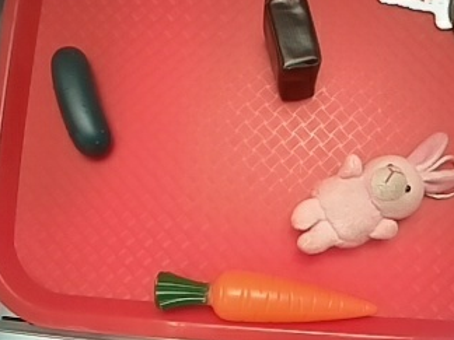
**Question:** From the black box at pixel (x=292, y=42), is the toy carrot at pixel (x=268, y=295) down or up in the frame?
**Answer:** down

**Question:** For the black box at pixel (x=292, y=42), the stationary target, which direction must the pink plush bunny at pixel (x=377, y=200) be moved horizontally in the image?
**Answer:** left

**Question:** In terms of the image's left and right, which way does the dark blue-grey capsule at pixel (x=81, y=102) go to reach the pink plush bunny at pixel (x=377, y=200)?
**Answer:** right

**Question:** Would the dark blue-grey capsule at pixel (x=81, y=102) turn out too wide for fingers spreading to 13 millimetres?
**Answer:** Yep

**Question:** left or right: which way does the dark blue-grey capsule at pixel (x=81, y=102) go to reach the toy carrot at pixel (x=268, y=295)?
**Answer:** right

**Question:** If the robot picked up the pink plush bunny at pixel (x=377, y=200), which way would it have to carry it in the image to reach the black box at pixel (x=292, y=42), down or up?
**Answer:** up

